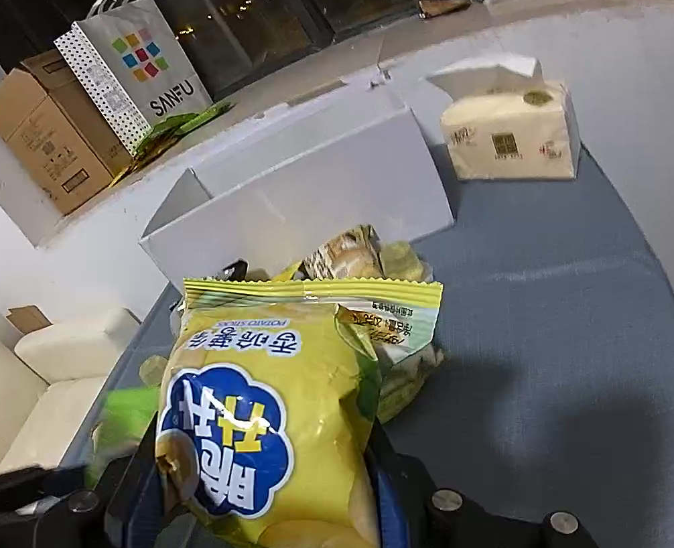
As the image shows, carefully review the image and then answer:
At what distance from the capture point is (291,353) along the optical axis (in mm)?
97

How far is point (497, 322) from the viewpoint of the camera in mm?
272

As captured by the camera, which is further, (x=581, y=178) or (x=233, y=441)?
(x=581, y=178)

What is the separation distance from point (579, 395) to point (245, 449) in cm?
20.6

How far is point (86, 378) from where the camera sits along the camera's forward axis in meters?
1.009

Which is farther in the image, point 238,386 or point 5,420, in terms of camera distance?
point 5,420

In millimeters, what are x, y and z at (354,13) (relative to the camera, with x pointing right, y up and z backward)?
(74, 666, -905)

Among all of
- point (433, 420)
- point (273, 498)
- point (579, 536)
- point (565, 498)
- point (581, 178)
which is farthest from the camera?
point (581, 178)

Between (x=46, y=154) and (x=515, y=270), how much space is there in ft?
3.335

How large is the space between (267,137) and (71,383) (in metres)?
1.004

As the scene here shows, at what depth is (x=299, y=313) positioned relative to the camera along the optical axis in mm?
113

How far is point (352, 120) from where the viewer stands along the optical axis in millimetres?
505

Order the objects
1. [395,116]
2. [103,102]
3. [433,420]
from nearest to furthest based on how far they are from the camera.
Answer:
[433,420] < [395,116] < [103,102]

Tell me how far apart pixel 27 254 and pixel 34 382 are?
1.713 ft

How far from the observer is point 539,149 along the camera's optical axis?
347mm

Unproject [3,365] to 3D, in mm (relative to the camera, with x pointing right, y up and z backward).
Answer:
(-1071, -278, -990)

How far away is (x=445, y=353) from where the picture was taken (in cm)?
27.2

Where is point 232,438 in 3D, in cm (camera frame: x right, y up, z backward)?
(-2.3, -3.7, -8.6)

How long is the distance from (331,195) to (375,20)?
2.631ft

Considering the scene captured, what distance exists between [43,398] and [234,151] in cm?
109.5

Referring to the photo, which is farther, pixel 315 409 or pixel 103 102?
pixel 103 102

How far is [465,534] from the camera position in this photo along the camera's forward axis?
0.211 feet

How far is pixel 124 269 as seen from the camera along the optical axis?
2.700ft
